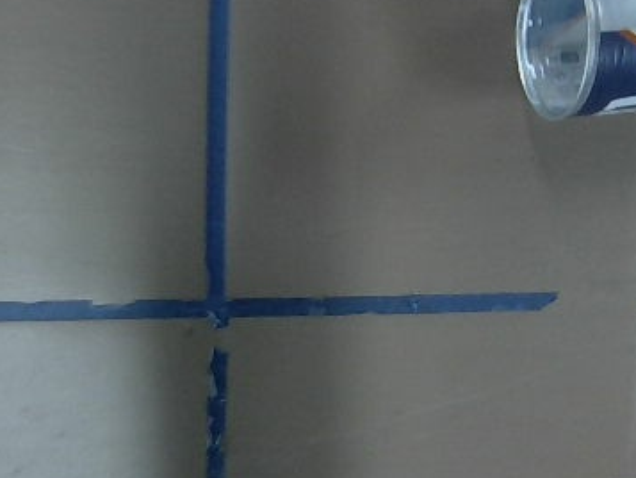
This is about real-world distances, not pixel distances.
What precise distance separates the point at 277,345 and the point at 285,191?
0.256ft

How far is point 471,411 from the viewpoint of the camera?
0.446 meters

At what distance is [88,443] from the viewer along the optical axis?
406 mm

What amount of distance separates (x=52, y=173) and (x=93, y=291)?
0.060 m

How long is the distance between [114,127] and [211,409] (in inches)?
5.83

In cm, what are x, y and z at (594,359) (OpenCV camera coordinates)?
(14.9, 6.5, 45.5)

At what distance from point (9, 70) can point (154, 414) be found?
7.06 inches

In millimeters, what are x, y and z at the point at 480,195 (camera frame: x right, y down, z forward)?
(83, -22, 424)

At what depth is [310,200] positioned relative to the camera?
407mm

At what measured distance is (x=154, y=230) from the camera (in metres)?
0.394

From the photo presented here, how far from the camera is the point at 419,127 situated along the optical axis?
16.20 inches

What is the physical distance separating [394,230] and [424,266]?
0.025m

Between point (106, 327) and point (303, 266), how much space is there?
10.1cm

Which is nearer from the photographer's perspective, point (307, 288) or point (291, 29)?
point (291, 29)

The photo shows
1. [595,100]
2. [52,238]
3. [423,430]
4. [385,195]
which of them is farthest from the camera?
[423,430]

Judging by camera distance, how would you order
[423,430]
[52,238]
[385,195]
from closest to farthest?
[52,238] → [385,195] → [423,430]

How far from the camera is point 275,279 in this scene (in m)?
0.411

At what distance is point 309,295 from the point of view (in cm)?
41.6

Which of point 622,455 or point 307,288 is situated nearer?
point 307,288

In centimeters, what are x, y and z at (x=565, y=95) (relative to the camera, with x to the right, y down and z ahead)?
(11.4, -6.6, 38.4)

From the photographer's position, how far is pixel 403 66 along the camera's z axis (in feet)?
1.325

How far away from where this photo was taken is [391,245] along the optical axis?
0.420 m

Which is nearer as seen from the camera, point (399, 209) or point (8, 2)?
point (8, 2)
